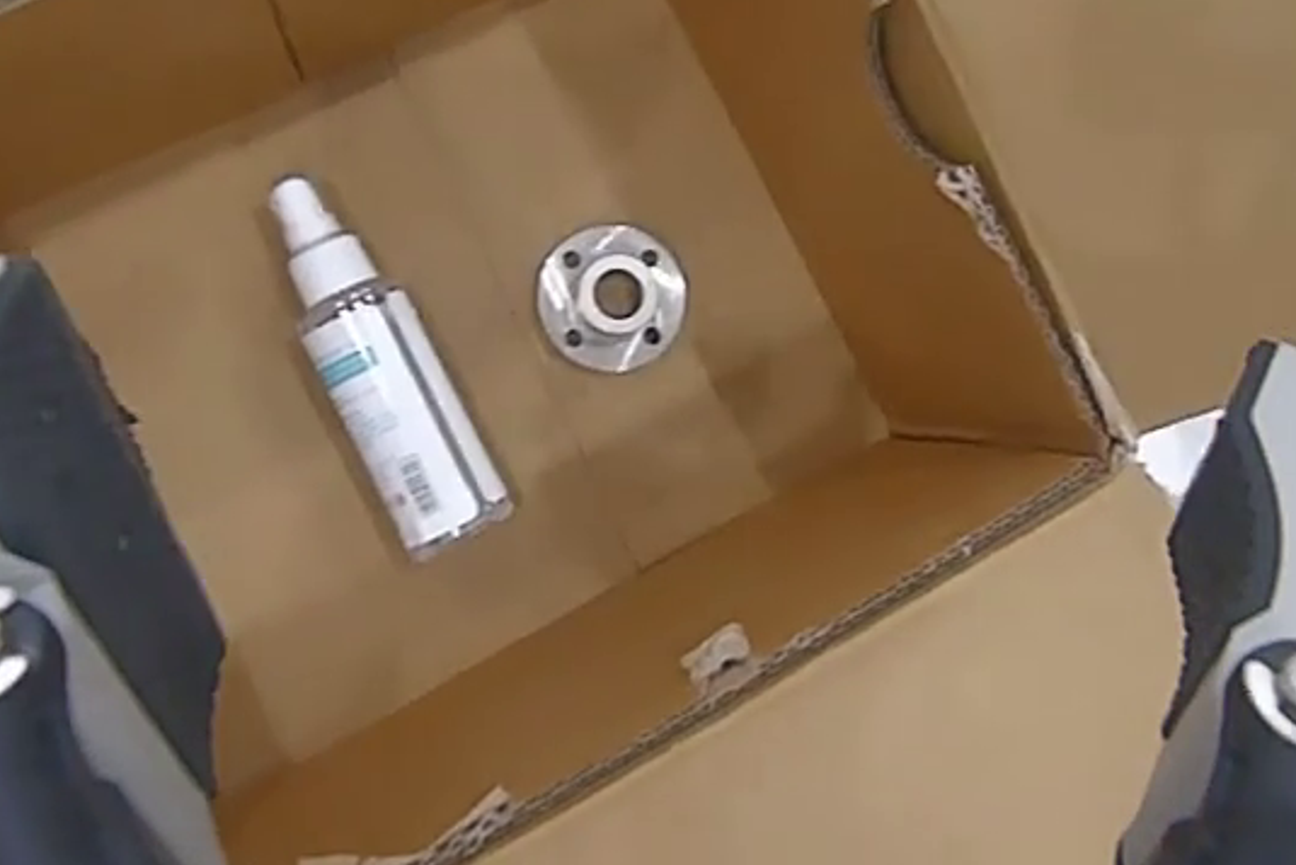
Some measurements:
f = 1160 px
[request] What's the z-distance of the bottle from the camera? Answer in cm. Digits only.
[reply] 38.2
[request] Give your best guess for how wide the round metal flange at 606,284 is. Answer in cm. Digits only.
[reply] 5.4
[request] Estimate how far from the lens the round metal flange at 606,284 is. Answer in cm. Digits only.
[reply] 41.9
